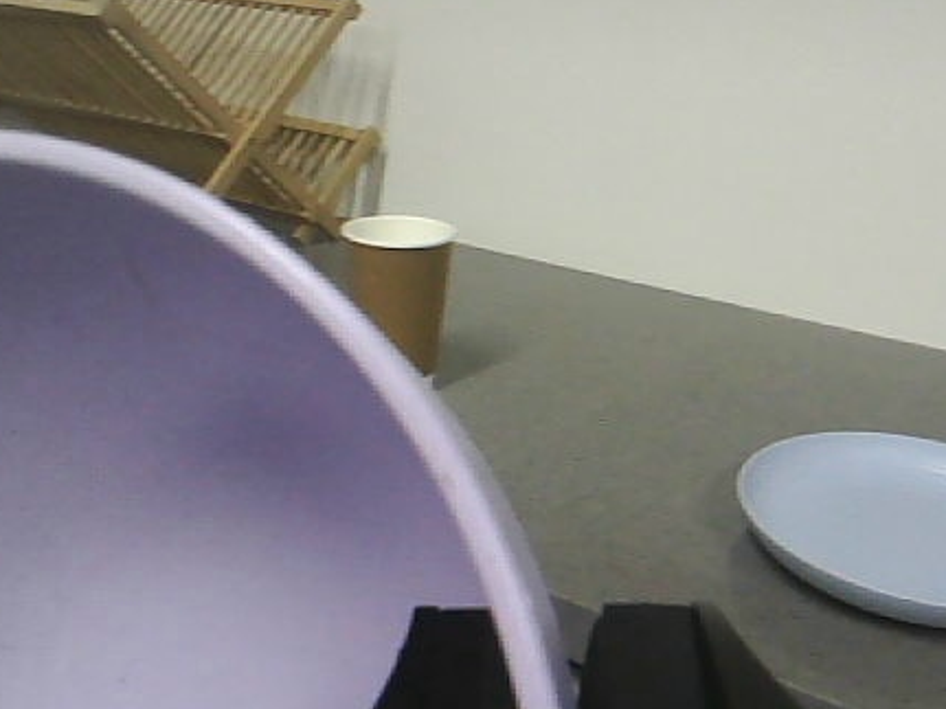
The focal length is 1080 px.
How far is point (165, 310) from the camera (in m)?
0.126
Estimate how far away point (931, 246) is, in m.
1.083
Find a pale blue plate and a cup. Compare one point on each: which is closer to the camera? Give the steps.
Pale blue plate: at (922, 530), depth ≈ 71.0 cm
Cup: at (400, 253), depth ≈ 81.5 cm
Compare the depths: 71.0 < 81.5
Answer: pale blue plate
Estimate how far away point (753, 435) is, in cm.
85.5
